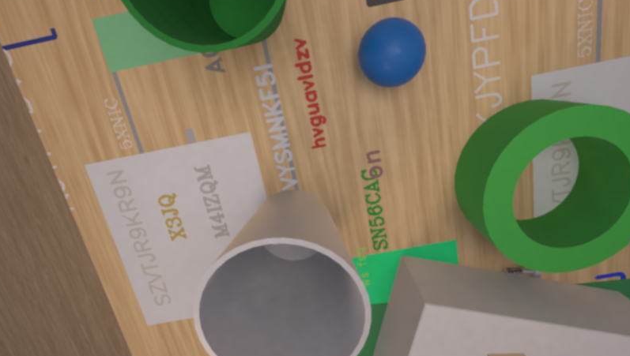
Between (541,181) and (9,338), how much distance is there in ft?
6.034

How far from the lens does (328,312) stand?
0.730 feet

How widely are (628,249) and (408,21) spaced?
266mm

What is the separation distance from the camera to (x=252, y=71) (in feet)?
0.820

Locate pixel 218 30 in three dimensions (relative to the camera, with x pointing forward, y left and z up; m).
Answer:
(0.227, 0.063, 0.096)

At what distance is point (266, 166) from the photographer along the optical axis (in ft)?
0.885

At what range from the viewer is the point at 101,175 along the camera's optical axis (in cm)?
27.1

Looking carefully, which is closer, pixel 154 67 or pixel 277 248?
pixel 154 67

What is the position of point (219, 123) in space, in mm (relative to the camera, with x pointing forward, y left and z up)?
(260, 71, 40)

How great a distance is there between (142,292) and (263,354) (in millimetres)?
153

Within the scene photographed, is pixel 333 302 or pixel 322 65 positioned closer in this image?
pixel 333 302

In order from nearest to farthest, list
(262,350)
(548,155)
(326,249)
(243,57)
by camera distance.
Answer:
1. (326,249)
2. (262,350)
3. (243,57)
4. (548,155)

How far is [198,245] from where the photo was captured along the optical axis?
288 millimetres

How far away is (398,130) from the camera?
26.3cm

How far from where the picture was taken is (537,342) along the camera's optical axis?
0.239 meters

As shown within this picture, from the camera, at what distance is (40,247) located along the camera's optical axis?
1240mm

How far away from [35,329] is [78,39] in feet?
5.179
